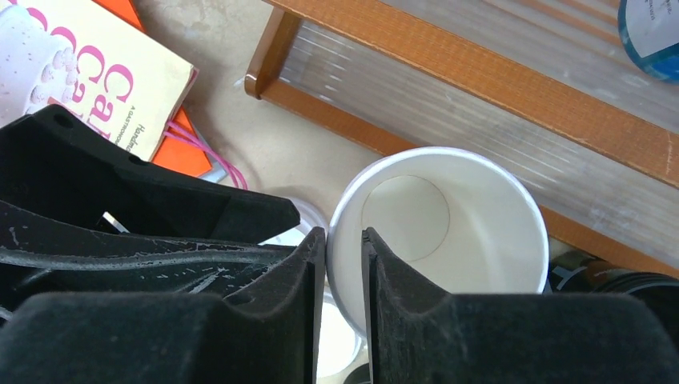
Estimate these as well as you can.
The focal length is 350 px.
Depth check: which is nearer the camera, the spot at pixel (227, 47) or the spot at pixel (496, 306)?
the spot at pixel (496, 306)

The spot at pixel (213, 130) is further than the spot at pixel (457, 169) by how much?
175 millimeters

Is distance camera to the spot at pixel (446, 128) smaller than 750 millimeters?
yes

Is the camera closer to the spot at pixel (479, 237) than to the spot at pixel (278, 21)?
yes

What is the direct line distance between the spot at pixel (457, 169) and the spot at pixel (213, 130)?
258 millimeters

